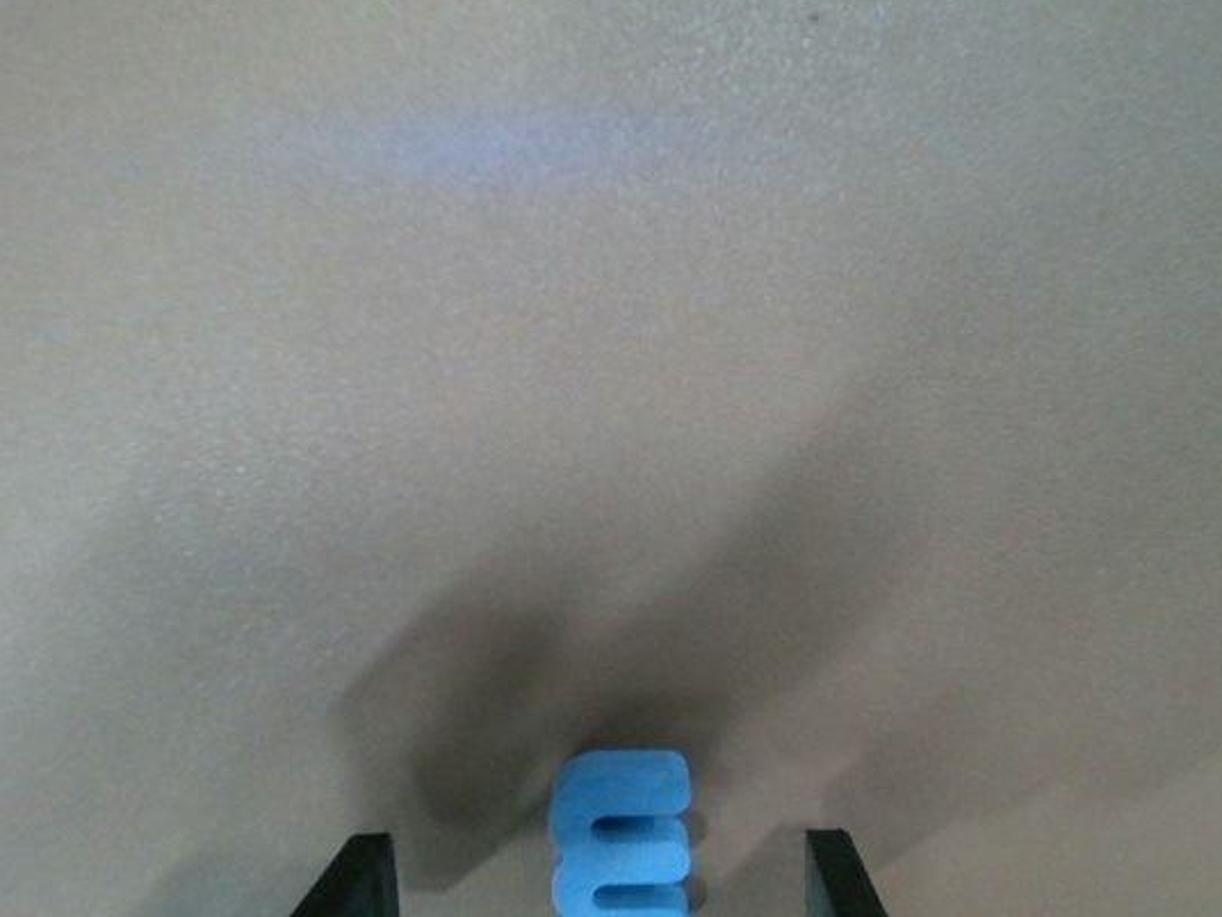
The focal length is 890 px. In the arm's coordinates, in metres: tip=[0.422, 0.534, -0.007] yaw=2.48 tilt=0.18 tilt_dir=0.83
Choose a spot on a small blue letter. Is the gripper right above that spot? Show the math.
Small blue letter: at (621, 849)
Where the gripper would land: (601, 858)
Offset right in the image ≈ 0.006 m
Offset up in the image ≈ 0.011 m
Image right, in the arm's axes = (cos(yaw), sin(yaw)) = (cos(2.48), sin(2.48)) = (-0.789, 0.614)
Image up, in the arm's axes = (-sin(yaw), cos(yaw)) = (-0.614, -0.789)
Move = offset right * image right + offset up * image up = 0.006 * (-0.789, 0.614) + 0.011 * (-0.614, -0.789) = (-0.011, -0.005) m
Target = tip + move = (0.422, 0.534) + (-0.011, -0.005) = (0.411, 0.529) m
Distance to move = sqrt((-0.011)^2 + (-0.005)^2) = 0.012 m
Lined up (within 0.02 m)? 0.012 < 0.02, so yes
